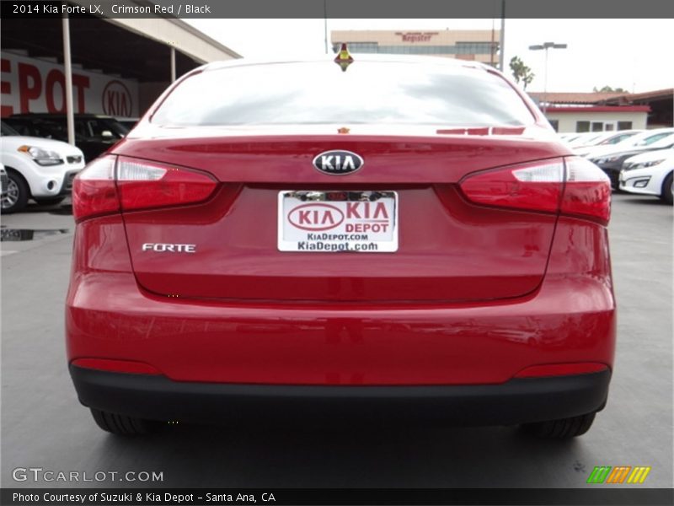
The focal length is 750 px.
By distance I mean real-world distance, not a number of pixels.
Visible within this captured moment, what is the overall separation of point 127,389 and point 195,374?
239 mm

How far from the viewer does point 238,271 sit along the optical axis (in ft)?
7.27

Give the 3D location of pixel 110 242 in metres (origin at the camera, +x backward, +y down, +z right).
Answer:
(-2.34, -0.03, -0.71)

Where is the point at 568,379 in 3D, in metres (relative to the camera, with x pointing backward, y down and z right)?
(-2.27, 0.38, 0.70)

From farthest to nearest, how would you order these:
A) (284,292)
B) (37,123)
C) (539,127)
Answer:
(37,123), (539,127), (284,292)

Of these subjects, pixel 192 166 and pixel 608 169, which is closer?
pixel 192 166

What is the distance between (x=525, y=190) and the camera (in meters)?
2.26

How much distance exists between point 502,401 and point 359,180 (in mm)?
782

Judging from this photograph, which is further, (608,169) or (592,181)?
(608,169)

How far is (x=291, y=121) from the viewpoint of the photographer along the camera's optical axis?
100 inches

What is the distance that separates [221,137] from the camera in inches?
90.4

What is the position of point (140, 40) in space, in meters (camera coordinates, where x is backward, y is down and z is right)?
(-21.23, -6.04, -5.59)

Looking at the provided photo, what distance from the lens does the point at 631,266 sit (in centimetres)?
723

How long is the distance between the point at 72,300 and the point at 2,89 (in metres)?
22.1

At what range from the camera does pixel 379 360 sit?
7.11 ft

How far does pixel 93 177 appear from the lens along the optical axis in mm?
2383

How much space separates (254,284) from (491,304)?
2.32ft

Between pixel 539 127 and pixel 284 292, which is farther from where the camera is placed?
pixel 539 127

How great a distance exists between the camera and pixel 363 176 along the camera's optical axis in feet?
7.21

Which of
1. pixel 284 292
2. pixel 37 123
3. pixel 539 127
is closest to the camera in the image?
pixel 284 292

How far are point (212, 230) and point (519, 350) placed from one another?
0.98m

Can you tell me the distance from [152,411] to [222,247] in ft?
1.83

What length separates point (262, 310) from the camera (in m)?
2.19
